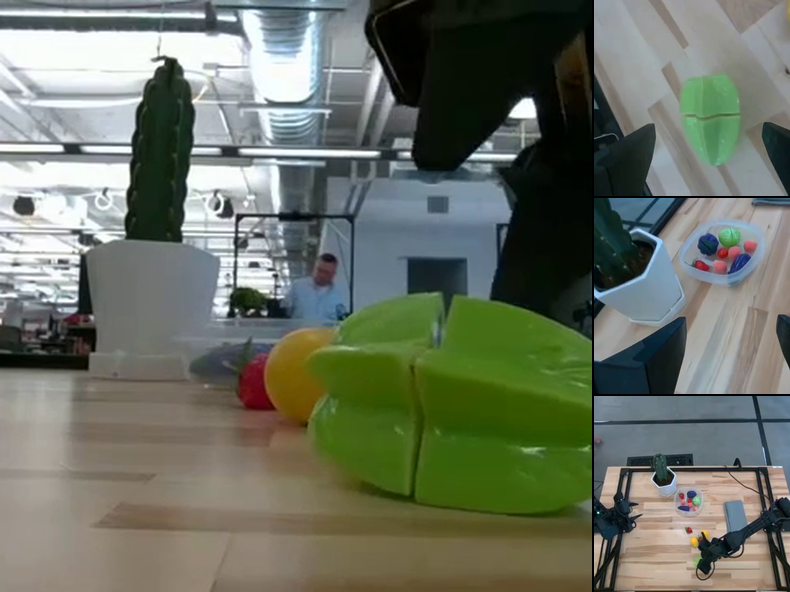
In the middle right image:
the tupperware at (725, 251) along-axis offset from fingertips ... 334 millimeters
